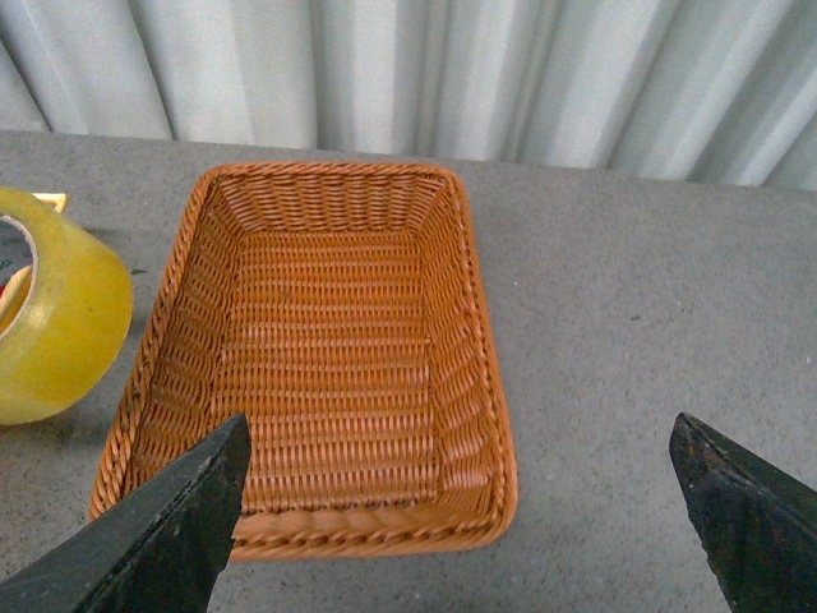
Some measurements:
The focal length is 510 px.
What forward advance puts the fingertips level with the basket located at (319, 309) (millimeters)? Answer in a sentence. The forward distance from the fingertips along the approach axis to the basket located at (319, 309) is 304 millimeters.
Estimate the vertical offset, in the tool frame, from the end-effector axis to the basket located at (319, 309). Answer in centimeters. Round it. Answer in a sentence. For the arm to point straight at the basket located at (319, 309), its up/down shift in the end effector's frame is 15 centimeters down.
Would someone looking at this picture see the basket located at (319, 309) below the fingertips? No.
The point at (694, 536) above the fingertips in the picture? No.
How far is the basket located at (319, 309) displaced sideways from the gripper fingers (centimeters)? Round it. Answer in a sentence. The horizontal offset in the image from the tool tip to the basket located at (319, 309) is 9 centimeters to the left.
